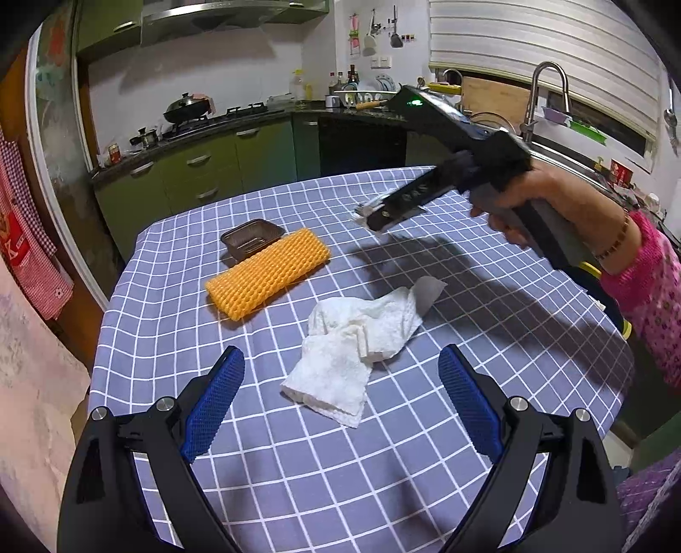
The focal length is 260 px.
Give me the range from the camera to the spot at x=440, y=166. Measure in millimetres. 178 mm
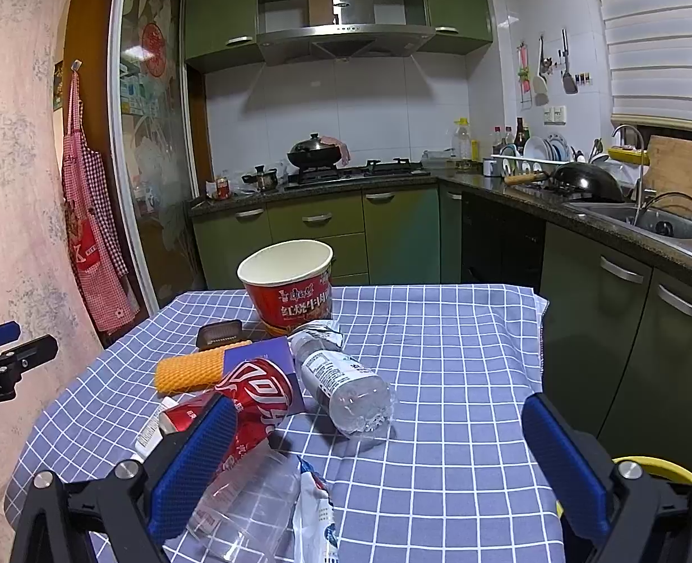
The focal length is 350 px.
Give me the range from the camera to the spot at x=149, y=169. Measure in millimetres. 1232 mm
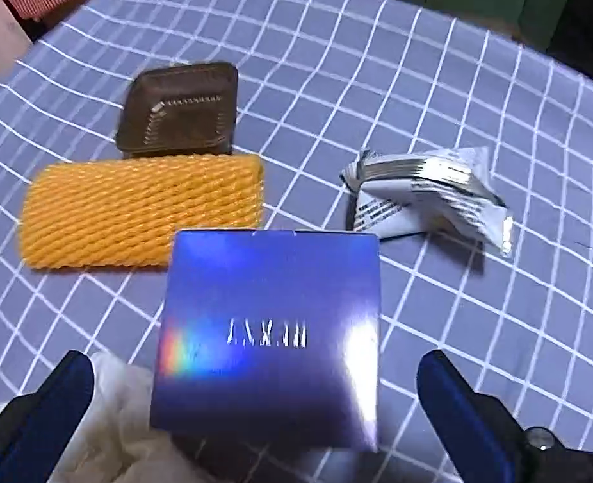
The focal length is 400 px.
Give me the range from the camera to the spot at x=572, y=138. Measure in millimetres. 219 mm
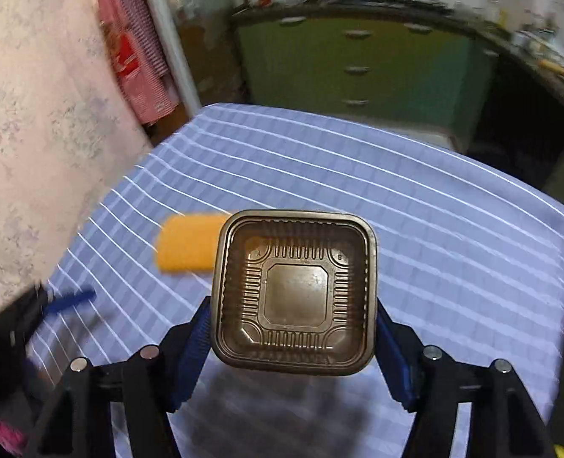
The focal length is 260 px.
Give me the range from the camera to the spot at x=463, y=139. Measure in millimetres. 1156 mm
